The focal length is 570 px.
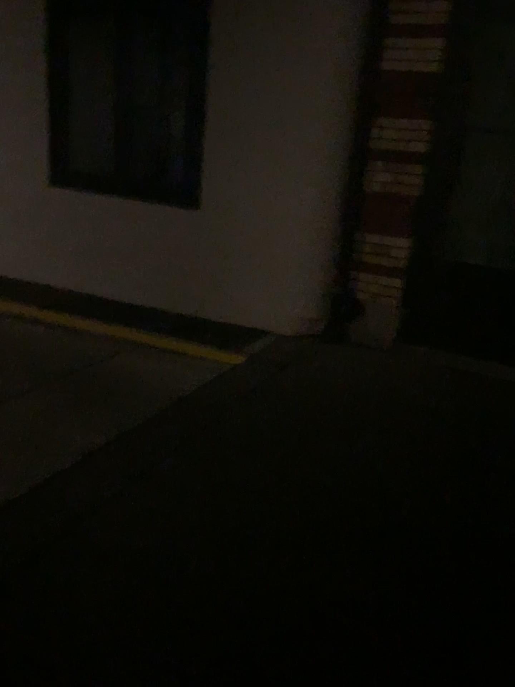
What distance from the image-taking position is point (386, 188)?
3971 mm

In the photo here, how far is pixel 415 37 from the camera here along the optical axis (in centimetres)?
365

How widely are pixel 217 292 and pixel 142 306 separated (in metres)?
0.71

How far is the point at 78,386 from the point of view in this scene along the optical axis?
327cm

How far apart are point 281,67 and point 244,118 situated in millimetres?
430

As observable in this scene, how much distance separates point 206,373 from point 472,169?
2.29 m

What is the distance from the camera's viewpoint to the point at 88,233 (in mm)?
4926

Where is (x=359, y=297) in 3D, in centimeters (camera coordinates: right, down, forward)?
(76, -28, 424)

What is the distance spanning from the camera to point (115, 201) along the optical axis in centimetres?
478

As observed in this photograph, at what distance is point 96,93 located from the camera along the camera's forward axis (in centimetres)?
462

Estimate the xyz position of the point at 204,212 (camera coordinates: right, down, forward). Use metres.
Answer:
(-0.41, -0.96, 4.47)

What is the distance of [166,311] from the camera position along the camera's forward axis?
478 cm

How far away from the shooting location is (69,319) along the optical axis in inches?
176

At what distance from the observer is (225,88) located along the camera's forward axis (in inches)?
163

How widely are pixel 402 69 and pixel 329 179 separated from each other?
2.69ft

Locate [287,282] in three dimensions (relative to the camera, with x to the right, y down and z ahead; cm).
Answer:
(23, -41, 431)
